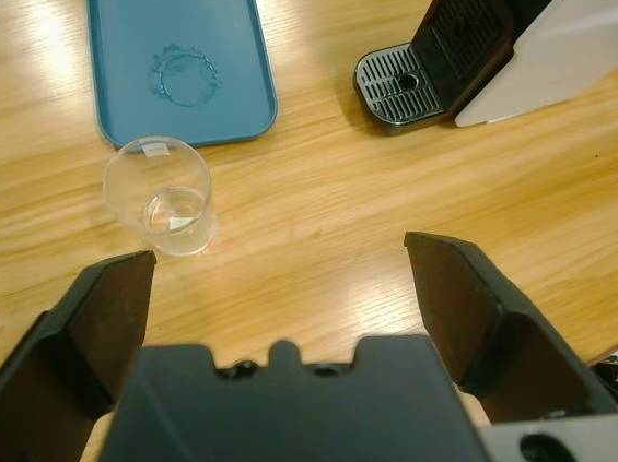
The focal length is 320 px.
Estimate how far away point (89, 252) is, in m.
0.291
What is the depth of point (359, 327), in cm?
30.3
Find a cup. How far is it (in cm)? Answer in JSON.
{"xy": [156, 180], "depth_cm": 30.7}
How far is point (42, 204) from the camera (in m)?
0.293
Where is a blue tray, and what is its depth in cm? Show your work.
Location: (182, 69)
Endpoints: (93, 69), (269, 67)
Size in pixels = √((269 − 93)² + (69 − 67)²) = 176 px
Physical size ≈ 17.2 cm
Depth = focal length × physical size ÷ size in pixels = 320 × 17.2 ÷ 176 = 31.3 cm
